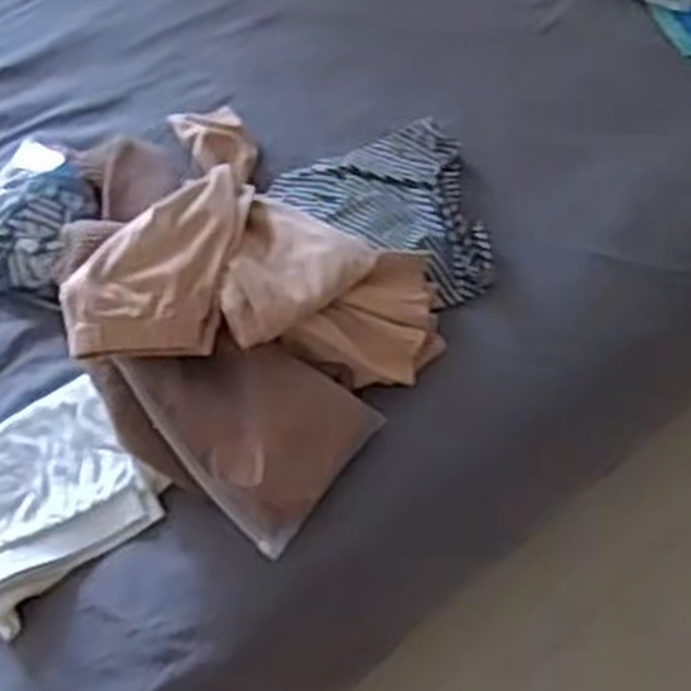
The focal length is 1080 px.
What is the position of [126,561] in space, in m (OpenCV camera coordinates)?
(-0.199, 0.197, 1.091)

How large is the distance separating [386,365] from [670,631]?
0.953 m

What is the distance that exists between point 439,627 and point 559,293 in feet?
1.674

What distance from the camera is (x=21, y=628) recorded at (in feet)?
3.522

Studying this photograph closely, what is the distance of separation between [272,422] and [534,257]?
1.153 ft

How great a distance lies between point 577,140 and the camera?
4.230ft

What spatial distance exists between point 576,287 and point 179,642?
0.530 metres

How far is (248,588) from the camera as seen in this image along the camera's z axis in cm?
107.7

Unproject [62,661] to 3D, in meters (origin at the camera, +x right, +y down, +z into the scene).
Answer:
(-0.246, 0.276, 1.058)

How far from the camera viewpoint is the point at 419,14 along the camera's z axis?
4.643 ft

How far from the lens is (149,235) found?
1.098 m

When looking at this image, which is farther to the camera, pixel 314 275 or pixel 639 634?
pixel 639 634

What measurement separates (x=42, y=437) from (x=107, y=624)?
0.210 meters

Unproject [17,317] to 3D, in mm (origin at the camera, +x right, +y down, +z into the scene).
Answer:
(-350, -35, 1243)

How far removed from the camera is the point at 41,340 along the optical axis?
1234mm

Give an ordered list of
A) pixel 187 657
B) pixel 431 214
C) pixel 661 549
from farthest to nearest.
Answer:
pixel 661 549 → pixel 431 214 → pixel 187 657

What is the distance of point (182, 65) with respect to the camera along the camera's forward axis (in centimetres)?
138.8

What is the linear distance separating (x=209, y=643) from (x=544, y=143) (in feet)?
2.195

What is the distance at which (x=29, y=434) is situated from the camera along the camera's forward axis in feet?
3.817

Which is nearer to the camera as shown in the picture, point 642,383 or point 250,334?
point 250,334

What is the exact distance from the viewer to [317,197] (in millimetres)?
1229

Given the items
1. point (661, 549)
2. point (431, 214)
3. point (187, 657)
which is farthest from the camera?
point (661, 549)

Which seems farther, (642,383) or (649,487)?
(649,487)
